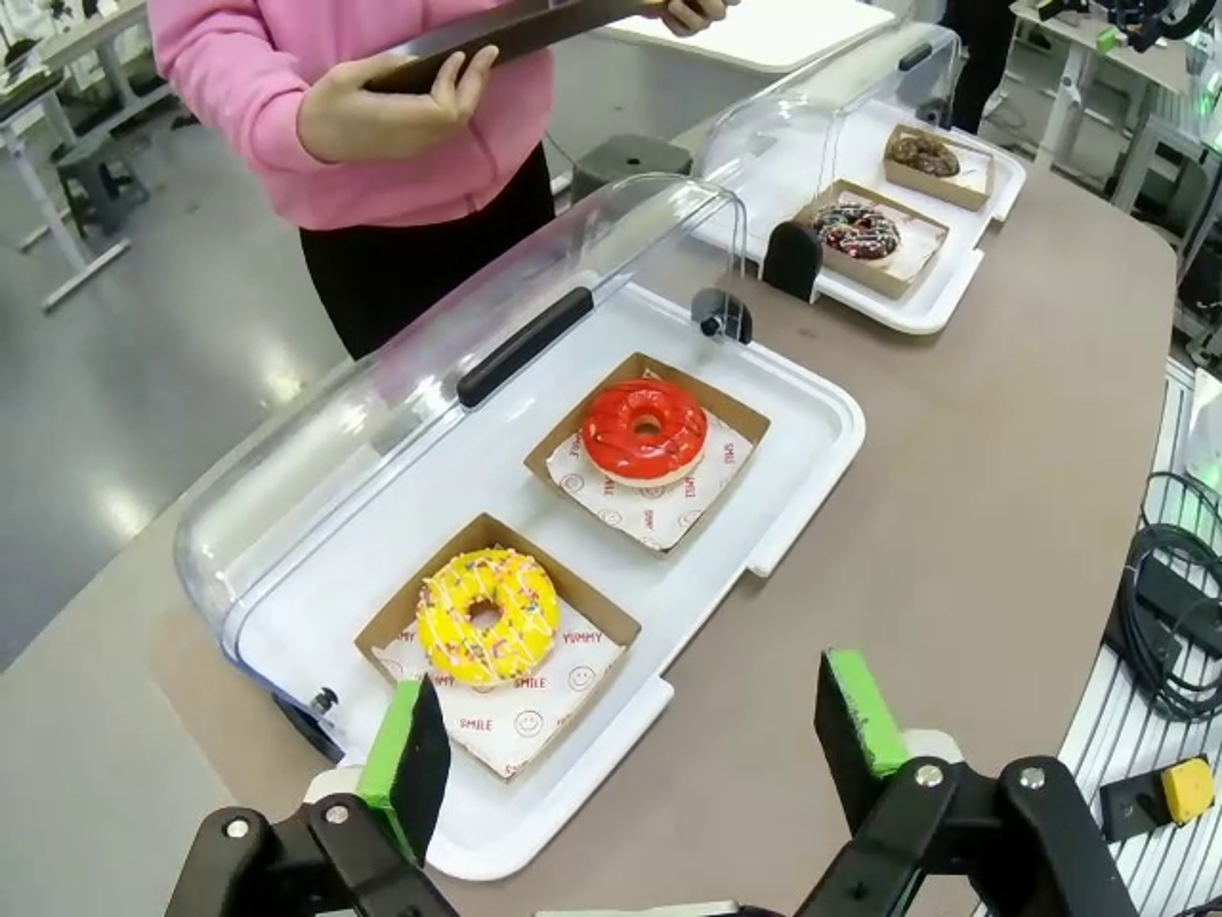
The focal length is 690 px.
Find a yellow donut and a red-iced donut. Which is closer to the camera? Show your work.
Yellow donut: at (478, 654), depth ≈ 41.6 cm
Red-iced donut: at (646, 428), depth ≈ 53.3 cm
Depths: 41.6 < 53.3
Closer to the camera: yellow donut
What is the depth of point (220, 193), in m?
2.415
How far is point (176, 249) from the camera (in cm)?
220.7
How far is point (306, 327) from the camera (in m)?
1.925
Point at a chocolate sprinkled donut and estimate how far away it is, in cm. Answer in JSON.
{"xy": [854, 230], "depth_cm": 63.7}
